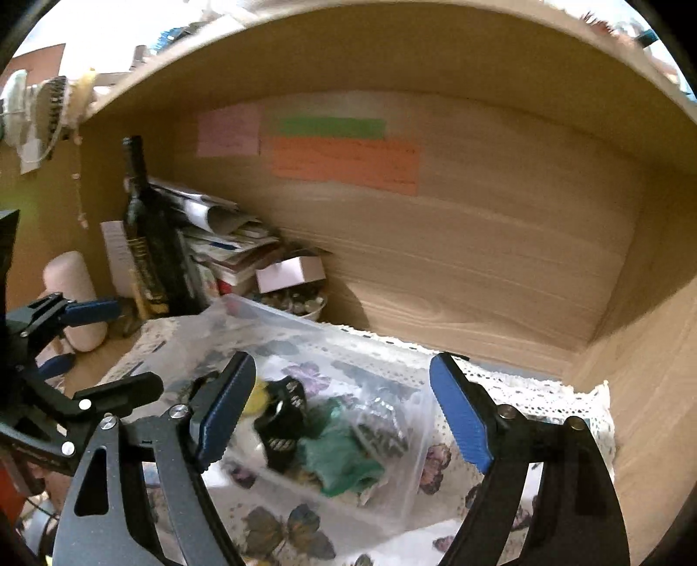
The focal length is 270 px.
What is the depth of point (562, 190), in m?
0.22
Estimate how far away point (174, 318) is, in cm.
29.4
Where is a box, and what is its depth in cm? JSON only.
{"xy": [299, 270], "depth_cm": 33.7}
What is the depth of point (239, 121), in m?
0.34
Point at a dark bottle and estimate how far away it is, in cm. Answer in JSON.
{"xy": [153, 242], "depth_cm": 27.5}
